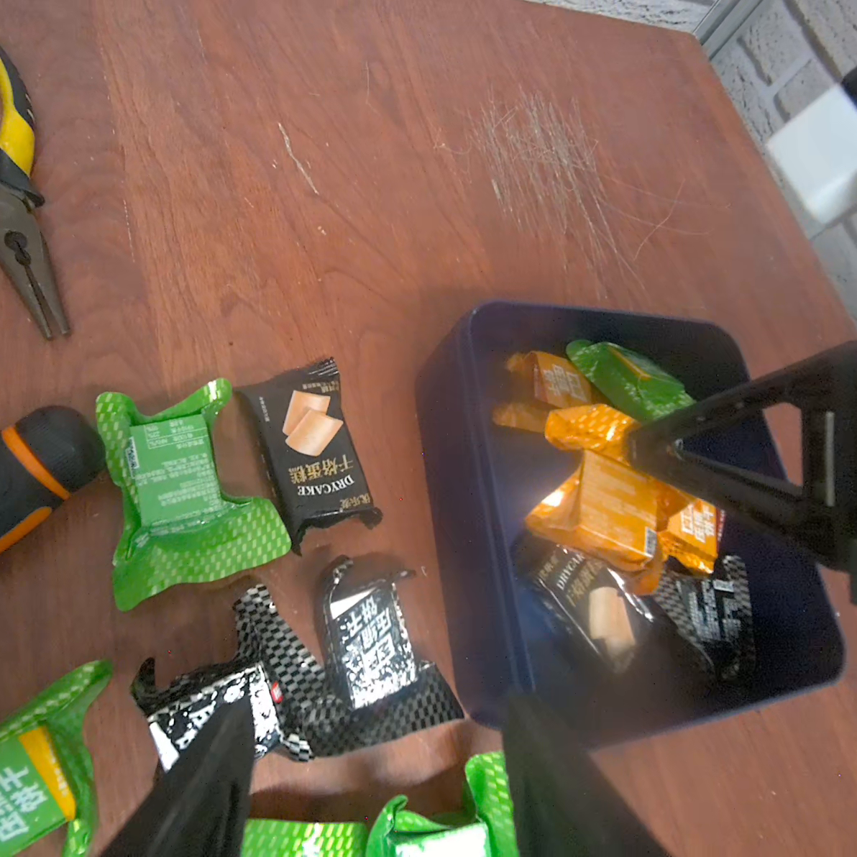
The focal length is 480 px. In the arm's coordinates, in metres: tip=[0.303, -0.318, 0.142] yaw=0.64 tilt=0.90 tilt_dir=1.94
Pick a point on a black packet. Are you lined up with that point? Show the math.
Black packet: at (319, 484)
Going straight down, the gripper lands at: (291, 675)
Offset right in the picture: about 0.005 m
Offset up in the picture: about 0.076 m
Picture right, in the arm's axes = (cos(yaw), sin(yaw)) = (cos(0.64), sin(0.64)) = (0.802, 0.597)
Picture up, in the arm's axes = (-sin(yaw), cos(yaw)) = (-0.597, 0.802)
Move = offset right * picture right + offset up * picture up = 0.005 * (0.802, 0.597) + 0.076 * (-0.597, 0.802) = (-0.041, 0.064) m
Target = tip + move = (0.303, -0.318) + (-0.041, 0.064) = (0.262, -0.254) m
Length of the move = sqrt((-0.041)^2 + 0.064^2) = 0.076 m
Lined up (within 0.02 m)? 0.076 >= 0.02, so no
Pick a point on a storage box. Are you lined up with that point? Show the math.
Storage box: at (617, 702)
Going straight down, the gripper lands at: (291, 675)
Offset right in the picture: about 0.168 m
Offset up in the picture: about -0.015 m
Picture right, in the arm's axes = (cos(yaw), sin(yaw)) = (cos(0.64), sin(0.64)) = (0.802, 0.597)
Picture up, in the arm's axes = (-sin(yaw), cos(yaw)) = (-0.597, 0.802)
Move = offset right * picture right + offset up * picture up = 0.168 * (0.802, 0.597) + (-0.015) * (-0.597, 0.802) = (0.144, 0.088) m
Target = tip + move = (0.303, -0.318) + (0.144, 0.088) = (0.447, -0.230) m
Length of the move = sqrt(0.144^2 + 0.088^2) = 0.169 m
Lined up (within 0.02 m)? 0.169 >= 0.02, so no
